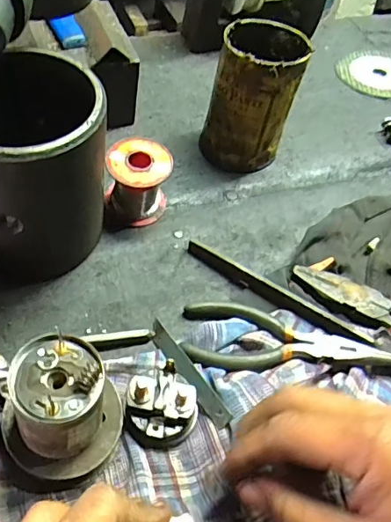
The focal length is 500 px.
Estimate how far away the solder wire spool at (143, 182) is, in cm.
42.0
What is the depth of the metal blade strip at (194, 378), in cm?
34.1
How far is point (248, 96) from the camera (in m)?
0.424
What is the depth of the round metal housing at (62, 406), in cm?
28.9
